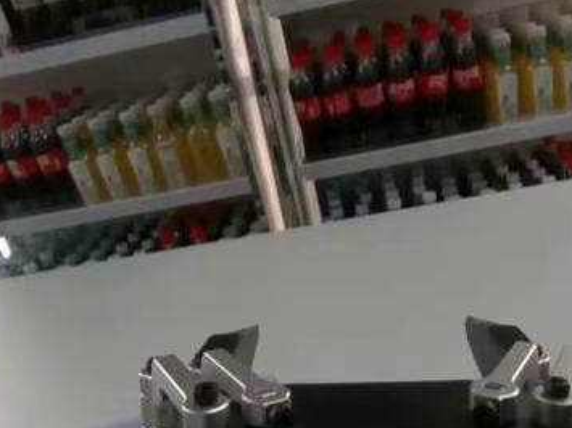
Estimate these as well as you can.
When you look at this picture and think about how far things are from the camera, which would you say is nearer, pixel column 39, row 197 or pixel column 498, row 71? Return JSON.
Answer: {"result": "pixel column 498, row 71"}
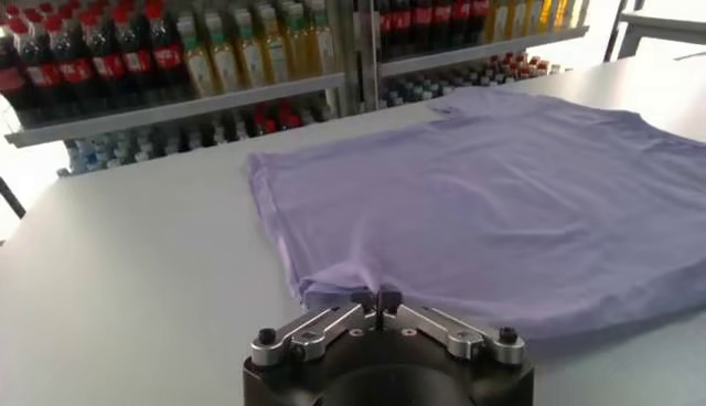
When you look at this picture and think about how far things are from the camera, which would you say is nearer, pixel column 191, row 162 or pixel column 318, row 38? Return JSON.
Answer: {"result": "pixel column 191, row 162"}
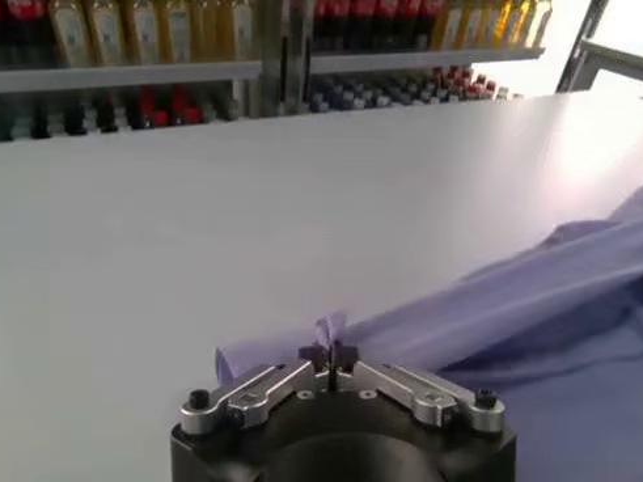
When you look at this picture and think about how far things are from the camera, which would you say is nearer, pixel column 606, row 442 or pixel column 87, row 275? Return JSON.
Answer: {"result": "pixel column 606, row 442"}
